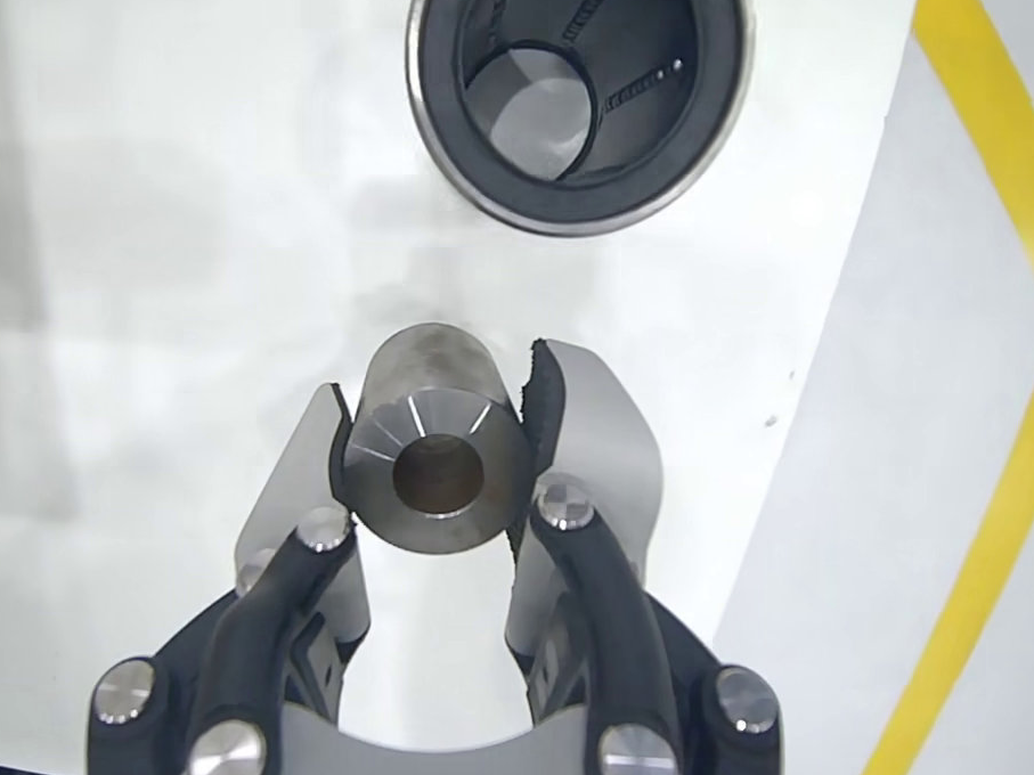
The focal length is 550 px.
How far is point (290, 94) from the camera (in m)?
0.141
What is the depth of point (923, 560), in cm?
87.4
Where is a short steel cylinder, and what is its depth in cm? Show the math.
Pixel: (436, 466)
Opposite edges: (350, 438), (524, 438)
Apparent size = 524 - 350 = 174 px
Actual size ≈ 3.2 cm
Distance = focal length * actual size / apparent size = 550 * 3.2 / 174 = 10.1 cm
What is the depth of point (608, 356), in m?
0.162
